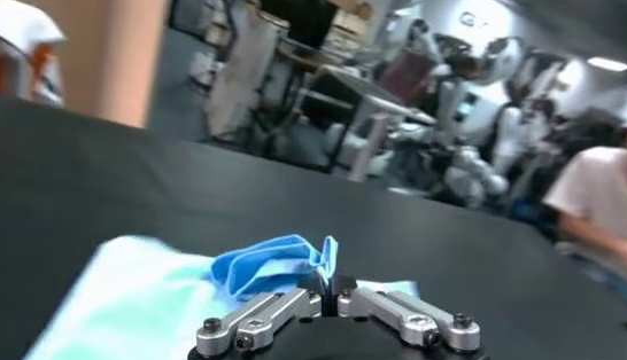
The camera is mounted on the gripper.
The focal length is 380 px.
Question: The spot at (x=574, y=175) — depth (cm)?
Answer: approx. 144.0cm

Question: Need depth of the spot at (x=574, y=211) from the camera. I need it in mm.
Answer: approx. 1438mm

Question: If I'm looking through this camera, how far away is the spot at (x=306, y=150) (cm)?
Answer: approx. 322.9cm

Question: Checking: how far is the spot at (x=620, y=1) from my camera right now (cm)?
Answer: approx. 502.8cm

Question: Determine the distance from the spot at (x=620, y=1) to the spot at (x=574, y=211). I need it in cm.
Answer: approx. 530.4cm

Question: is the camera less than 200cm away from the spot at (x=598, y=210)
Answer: yep

